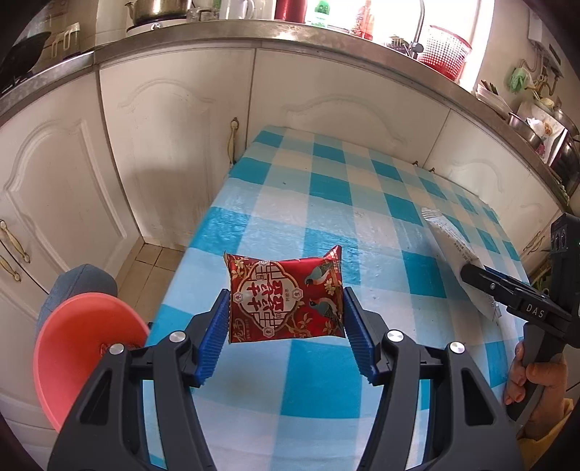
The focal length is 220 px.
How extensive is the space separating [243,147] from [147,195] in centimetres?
37.0

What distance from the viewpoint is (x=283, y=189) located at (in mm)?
261

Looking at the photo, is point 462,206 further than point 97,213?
No

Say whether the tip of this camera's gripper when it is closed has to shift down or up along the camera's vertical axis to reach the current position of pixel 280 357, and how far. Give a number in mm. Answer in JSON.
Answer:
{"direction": "down", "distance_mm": 47}

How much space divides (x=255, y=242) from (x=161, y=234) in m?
0.678

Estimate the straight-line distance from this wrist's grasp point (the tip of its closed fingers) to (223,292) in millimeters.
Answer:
39

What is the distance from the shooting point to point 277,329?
0.344 feet

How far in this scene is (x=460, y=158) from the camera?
38.4 cm

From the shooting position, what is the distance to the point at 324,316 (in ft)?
0.358

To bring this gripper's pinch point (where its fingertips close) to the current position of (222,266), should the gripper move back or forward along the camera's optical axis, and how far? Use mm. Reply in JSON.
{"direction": "forward", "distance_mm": 46}

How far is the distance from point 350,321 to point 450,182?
0.514 meters

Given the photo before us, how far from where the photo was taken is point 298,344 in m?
0.143

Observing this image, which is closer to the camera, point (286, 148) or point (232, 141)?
point (286, 148)

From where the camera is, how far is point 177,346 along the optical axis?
0.068 m

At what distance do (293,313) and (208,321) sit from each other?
42 mm

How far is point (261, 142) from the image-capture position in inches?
13.40

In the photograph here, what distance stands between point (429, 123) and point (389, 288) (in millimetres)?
384

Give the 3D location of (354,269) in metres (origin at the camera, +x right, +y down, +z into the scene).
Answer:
(0.062, 0.030, 0.197)

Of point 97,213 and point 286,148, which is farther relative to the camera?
point 97,213

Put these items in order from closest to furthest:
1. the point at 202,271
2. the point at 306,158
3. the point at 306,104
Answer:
the point at 202,271, the point at 306,158, the point at 306,104

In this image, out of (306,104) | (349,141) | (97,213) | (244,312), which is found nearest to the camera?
(244,312)

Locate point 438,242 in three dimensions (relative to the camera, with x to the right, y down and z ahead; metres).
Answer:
(0.147, 0.006, 0.180)

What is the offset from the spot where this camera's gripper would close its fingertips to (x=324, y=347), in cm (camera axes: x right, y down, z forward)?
(2.8, 4.5, 1.4)

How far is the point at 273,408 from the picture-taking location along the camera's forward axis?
0.110 meters

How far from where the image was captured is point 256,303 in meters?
0.109

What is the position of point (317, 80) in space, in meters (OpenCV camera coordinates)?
(0.056, -0.285, 0.330)

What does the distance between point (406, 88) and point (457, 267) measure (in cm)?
34.8
